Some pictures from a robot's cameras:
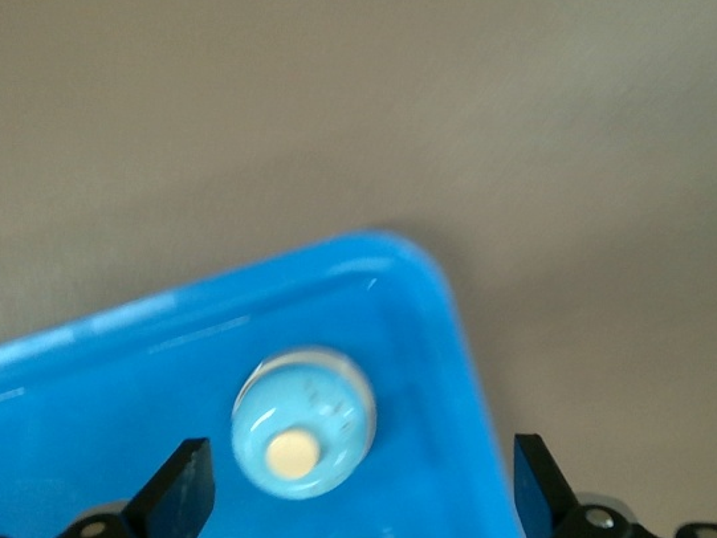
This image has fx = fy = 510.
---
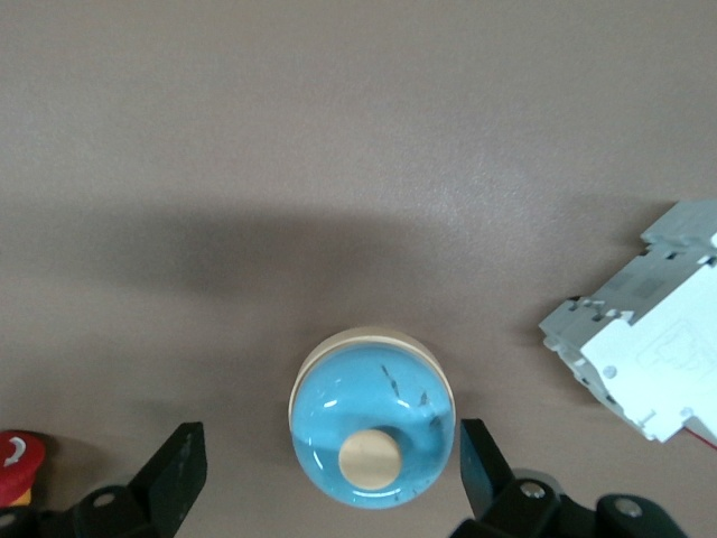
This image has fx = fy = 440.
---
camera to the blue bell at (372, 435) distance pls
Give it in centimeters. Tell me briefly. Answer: 13.6cm.
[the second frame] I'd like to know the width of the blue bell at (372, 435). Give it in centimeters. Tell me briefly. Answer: 5.6cm, roughly.
